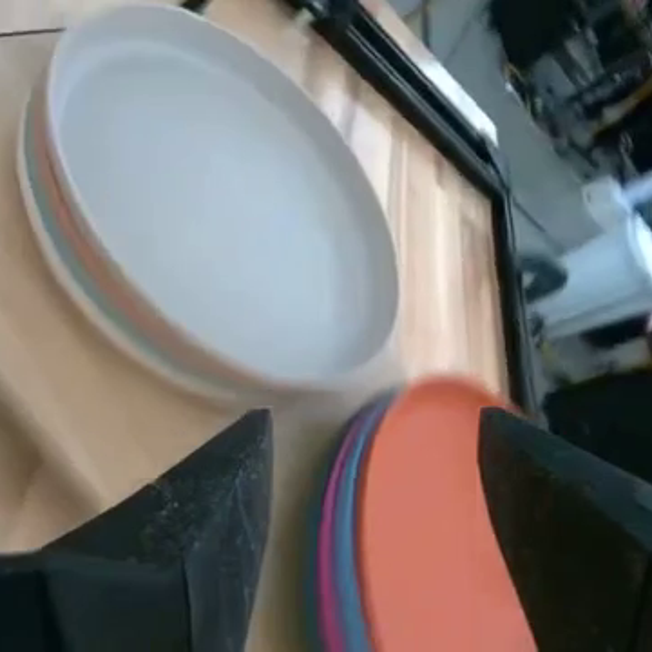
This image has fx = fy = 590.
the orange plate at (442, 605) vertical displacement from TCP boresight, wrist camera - down by 0.156 meters
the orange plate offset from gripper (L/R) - right by 0.041 meters
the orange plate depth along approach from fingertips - 0.110 meters
